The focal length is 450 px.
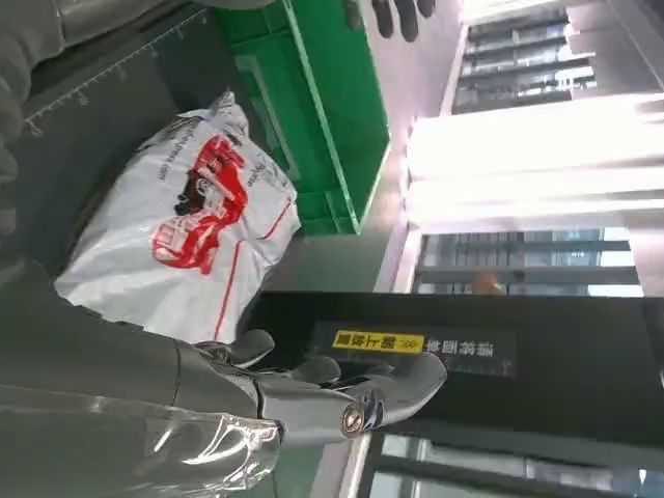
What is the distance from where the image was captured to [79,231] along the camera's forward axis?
11.22 inches

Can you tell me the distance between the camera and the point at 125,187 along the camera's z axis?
0.991 ft

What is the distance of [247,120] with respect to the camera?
0.458m

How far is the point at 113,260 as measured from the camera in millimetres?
294

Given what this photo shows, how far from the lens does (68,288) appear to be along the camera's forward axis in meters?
0.270

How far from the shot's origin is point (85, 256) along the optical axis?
0.278 metres

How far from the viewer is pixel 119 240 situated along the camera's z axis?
0.297 metres

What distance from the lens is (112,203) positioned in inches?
11.60

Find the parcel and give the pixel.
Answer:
[185, 222]
